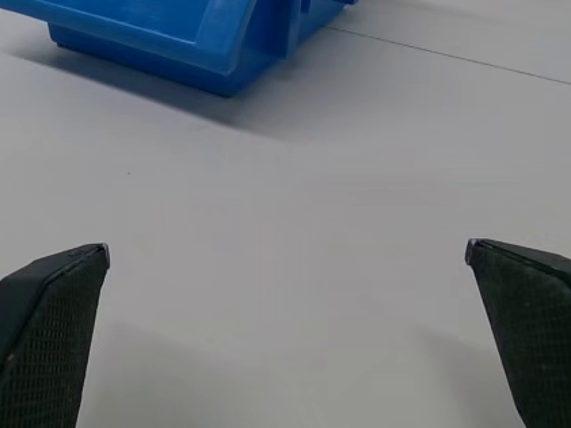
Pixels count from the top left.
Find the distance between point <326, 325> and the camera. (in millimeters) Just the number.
141
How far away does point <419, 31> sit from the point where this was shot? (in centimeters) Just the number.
31.3
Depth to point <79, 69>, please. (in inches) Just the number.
9.2
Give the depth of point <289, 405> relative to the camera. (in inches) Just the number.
4.8
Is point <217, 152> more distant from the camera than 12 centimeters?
yes
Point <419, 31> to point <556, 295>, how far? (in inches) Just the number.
10.4
